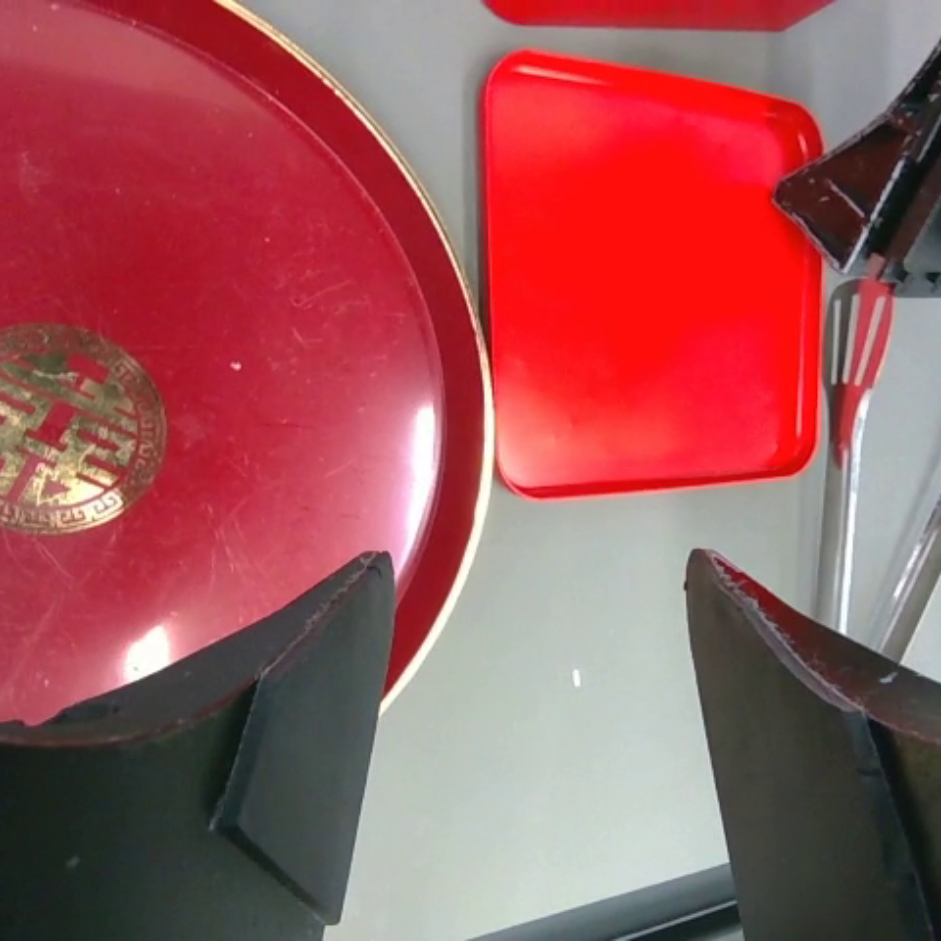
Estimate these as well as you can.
In the gripper's forward direction, the gap from the tips to the round red plate located at [191, 351] measures 126mm.
Laterally, the round red plate located at [191, 351] lies away from the gripper tips by 125mm left.
Compared with the fingertips, the red lid located at [655, 289] sits off to the side by 55mm right.
For the fingertips to be even with the red lid located at [655, 289], the arm must advance 218mm.
